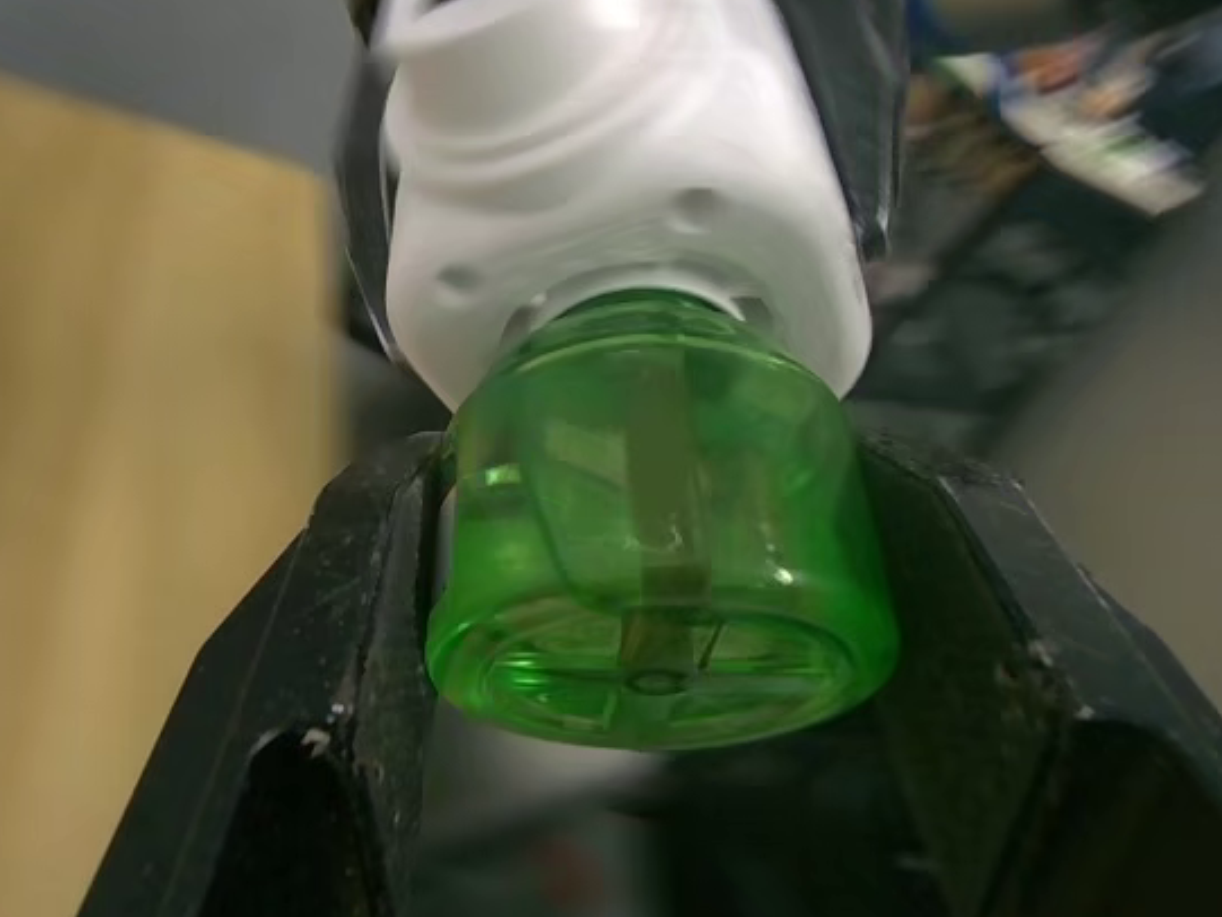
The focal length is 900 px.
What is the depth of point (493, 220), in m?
0.092
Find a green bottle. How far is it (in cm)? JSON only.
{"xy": [665, 586], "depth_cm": 6.7}
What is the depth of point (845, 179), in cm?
10.6
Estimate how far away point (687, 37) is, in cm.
9.0
